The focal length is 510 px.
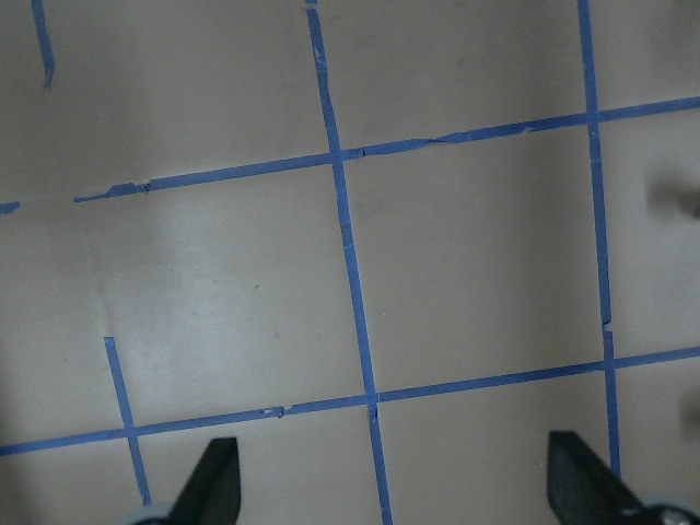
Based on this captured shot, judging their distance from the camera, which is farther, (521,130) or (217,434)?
(217,434)

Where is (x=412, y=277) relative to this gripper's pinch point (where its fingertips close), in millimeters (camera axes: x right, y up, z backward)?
(47, 43, -332)

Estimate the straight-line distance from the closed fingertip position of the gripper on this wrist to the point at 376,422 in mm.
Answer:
373

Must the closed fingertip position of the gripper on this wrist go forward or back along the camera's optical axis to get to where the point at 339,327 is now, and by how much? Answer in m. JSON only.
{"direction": "forward", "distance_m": 0.341}

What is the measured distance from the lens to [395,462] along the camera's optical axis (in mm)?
525

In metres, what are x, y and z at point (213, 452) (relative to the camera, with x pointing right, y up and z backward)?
(-0.037, -0.050, -0.135)

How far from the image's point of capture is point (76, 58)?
0.460 m

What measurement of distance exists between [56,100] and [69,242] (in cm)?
13.2

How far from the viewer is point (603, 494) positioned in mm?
113

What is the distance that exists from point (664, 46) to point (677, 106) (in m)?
0.055

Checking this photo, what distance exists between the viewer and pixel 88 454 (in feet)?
1.719

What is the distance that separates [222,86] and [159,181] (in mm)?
106

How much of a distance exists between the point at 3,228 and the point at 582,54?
56.4 centimetres

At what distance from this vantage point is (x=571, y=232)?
1.590 feet

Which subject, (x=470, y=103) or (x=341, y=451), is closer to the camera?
(x=470, y=103)

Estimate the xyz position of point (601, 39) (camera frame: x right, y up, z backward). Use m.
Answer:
(0.223, 0.200, -0.455)

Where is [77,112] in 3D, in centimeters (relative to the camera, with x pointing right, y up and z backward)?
(-25.3, 13.9, -46.7)

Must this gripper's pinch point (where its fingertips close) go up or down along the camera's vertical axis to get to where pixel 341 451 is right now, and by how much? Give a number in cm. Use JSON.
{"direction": "down", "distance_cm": 13.6}

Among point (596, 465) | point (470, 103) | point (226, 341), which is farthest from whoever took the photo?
point (226, 341)

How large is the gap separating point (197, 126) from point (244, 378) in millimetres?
248

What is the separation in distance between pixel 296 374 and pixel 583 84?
38.4cm

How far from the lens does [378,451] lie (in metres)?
0.523

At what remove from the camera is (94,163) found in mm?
475

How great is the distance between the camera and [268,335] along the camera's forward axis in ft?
1.649

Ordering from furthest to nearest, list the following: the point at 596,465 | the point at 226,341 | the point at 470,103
the point at 226,341 > the point at 470,103 > the point at 596,465

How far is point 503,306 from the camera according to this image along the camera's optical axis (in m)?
0.497
